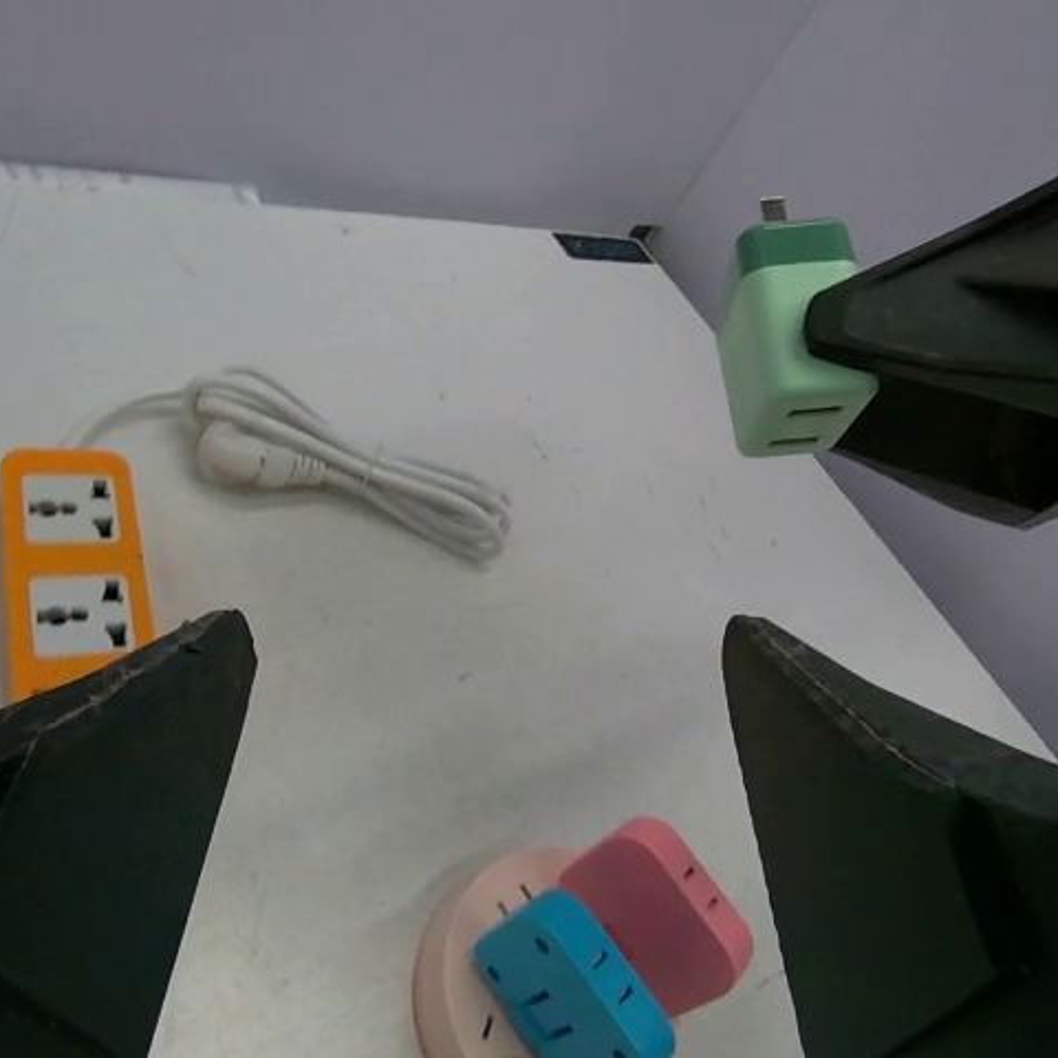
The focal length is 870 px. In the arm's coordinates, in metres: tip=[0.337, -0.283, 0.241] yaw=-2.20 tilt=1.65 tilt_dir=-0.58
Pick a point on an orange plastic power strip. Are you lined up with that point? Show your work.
Orange plastic power strip: at (73, 549)
Going straight down, the gripper lands at: (200, 996)
Gap right in the picture ~ -0.092 m
Gap up in the picture ~ 0.137 m
Picture right, in the arm's axes = (cos(yaw), sin(yaw)) = (cos(-2.20), sin(-2.20)) = (-0.589, -0.808)
Picture up, in the arm's axes = (-sin(yaw), cos(yaw)) = (0.808, -0.589)
Move = gap right * picture right + gap up * picture up = -0.092 * (-0.589, -0.808) + 0.137 * (0.808, -0.589) = (0.165, -0.006) m
Target = tip + move = (0.337, -0.283) + (0.165, -0.006) = (0.502, -0.289) m
Distance to move = sqrt(0.165**2 + (-0.006)**2) = 0.165 m
Lined up (within 0.02 m)? 0.165 >= 0.02, so no
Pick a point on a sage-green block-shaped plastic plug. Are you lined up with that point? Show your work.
Sage-green block-shaped plastic plug: at (792, 402)
Going straight down, the gripper lands at: (200, 996)
Gap right in the picture ~ 0.058 m
Gap up in the picture ~ 0.062 m
Picture right, in the arm's axes = (cos(yaw), sin(yaw)) = (cos(-2.20), sin(-2.20)) = (-0.589, -0.808)
Picture up, in the arm's axes = (-sin(yaw), cos(yaw)) = (0.808, -0.589)
Move = gap right * picture right + gap up * picture up = 0.058 * (-0.589, -0.808) + 0.062 * (0.808, -0.589) = (0.016, -0.083) m
Target = tip + move = (0.337, -0.283) + (0.016, -0.083) = (0.353, -0.366) m
Distance to move = sqrt(0.016**2 + (-0.083)**2) = 0.085 m
Lined up (within 0.02 m)? 0.085 >= 0.02, so no
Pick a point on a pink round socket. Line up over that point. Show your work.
Pink round socket: at (459, 1023)
Going straight down, the gripper lands at: (200, 996)
Gap right in the picture ~ 0.084 m
Gap up in the picture ~ -0.005 m
Picture right, in the arm's axes = (cos(yaw), sin(yaw)) = (cos(-2.20), sin(-2.20)) = (-0.589, -0.808)
Picture up, in the arm's axes = (-sin(yaw), cos(yaw)) = (0.808, -0.589)
Move = gap right * picture right + gap up * picture up = 0.084 * (-0.589, -0.808) + (-0.005) * (0.808, -0.589) = (-0.054, -0.065) m
Target = tip + move = (0.337, -0.283) + (-0.054, -0.065) = (0.283, -0.348) m
Distance to move = sqrt((-0.054)**2 + (-0.065)**2) = 0.085 m
Lined up before moving (within 0.02 m)? 0.085 >= 0.02, so no
